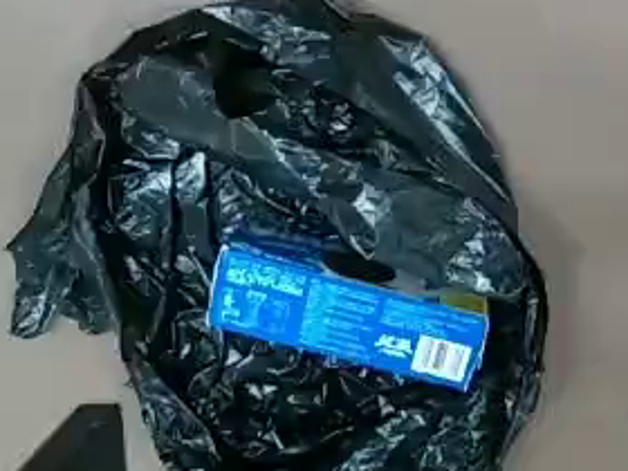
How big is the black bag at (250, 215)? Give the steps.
Physical span ≈ 36.8 cm
Endpoints: (91, 70), (506, 447)
Span in pixels = √((506 − 91)² + (447 − 70)²) = 561 px
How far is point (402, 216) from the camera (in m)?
0.502
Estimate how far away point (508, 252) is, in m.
0.529
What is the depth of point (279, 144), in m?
0.483
